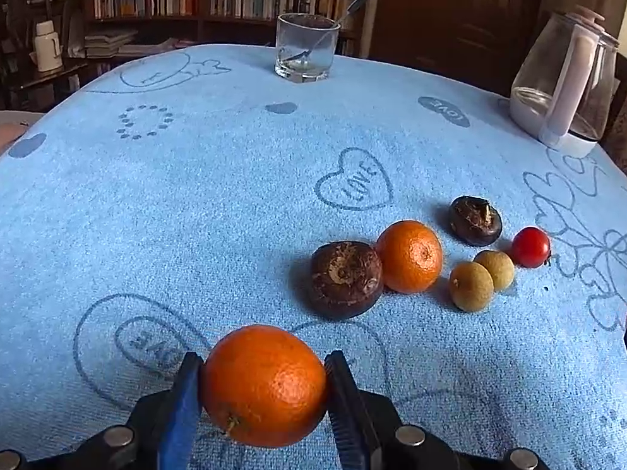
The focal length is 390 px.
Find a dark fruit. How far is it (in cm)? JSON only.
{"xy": [346, 271], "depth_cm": 18.8}
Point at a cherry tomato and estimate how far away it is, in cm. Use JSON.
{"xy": [532, 246], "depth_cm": 22.1}
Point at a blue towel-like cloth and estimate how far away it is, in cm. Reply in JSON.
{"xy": [160, 215], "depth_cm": 23.6}
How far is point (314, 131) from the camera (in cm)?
32.5
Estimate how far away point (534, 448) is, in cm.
13.8
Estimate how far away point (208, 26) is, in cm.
179.2
